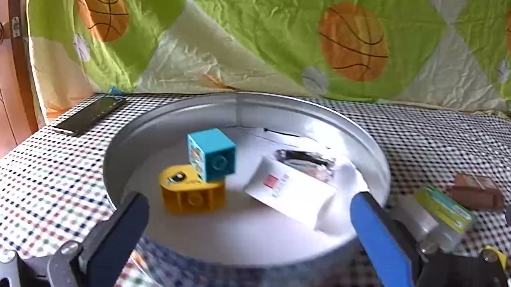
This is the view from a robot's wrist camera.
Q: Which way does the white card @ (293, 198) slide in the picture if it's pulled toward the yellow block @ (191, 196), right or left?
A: Left.
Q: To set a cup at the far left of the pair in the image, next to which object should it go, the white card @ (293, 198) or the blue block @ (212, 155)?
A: The blue block.
